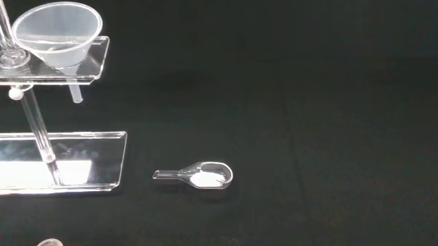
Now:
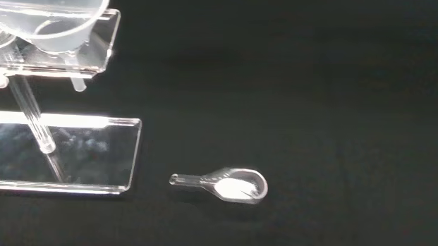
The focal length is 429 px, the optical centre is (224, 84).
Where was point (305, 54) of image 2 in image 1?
[262, 75]
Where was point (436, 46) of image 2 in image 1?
[370, 64]
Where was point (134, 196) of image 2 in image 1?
[123, 191]
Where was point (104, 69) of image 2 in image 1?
[98, 77]
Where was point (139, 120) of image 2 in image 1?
[125, 133]
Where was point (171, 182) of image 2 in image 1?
[153, 177]
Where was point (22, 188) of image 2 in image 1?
[29, 190]
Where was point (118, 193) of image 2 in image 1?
[109, 190]
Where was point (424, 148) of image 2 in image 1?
[360, 141]
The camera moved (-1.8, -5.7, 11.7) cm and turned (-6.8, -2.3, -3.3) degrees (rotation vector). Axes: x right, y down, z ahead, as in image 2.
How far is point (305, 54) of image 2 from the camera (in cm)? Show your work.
In image 1: (262, 75)
Lens distortion: small
With the camera's turn undone = (262, 75) rotated by (6.8, 2.3, 3.3) degrees = (282, 26)
Shift in y = 26 - 54 = -28 px
Pixels from centre = 26 - 84 = -58 px
Depth = (focal length * move down - pixels from centre * move ahead) / shift = (429 * (-5.7) - (-58) * 11.7) / (-28) = (-2445.3 - (-678.6)) / (-28) = -1766.7 / (-28) = 63.1 cm
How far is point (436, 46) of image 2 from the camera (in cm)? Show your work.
In image 1: (370, 64)
Lens distortion: small
With the camera's turn undone = (370, 64) rotated by (6.8, 2.3, 3.3) degrees = (394, 21)
Shift in x = 394 - 436 = -42 px
Pixels from centre = 394 - 224 = 170 px
Depth = (focal length * move right - pixels from centre * move ahead) / shift = (429 * (-1.8) - 170 * 11.7) / (-42) = (-772.2 - 1989) / (-42) = -2761.2 / (-42) = 65.7 cm
